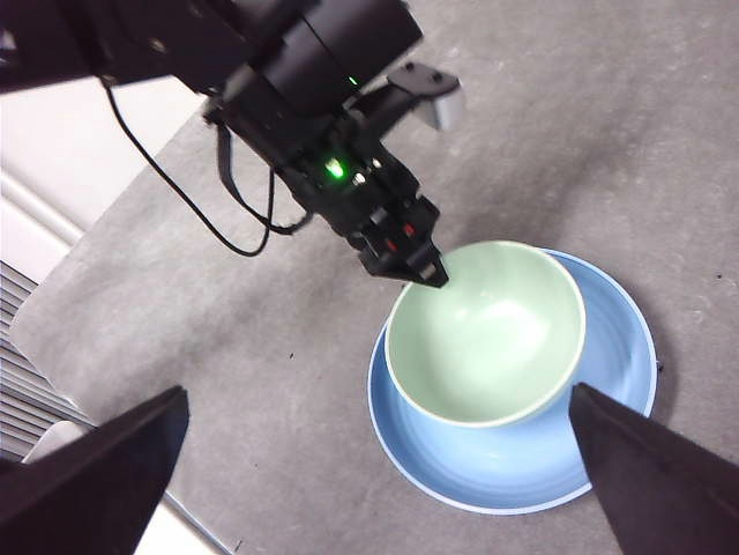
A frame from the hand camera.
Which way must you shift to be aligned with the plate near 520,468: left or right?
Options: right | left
right
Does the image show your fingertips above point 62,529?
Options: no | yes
yes
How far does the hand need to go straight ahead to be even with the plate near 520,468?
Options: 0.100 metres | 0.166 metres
0.166 metres
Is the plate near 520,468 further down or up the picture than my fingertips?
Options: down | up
down
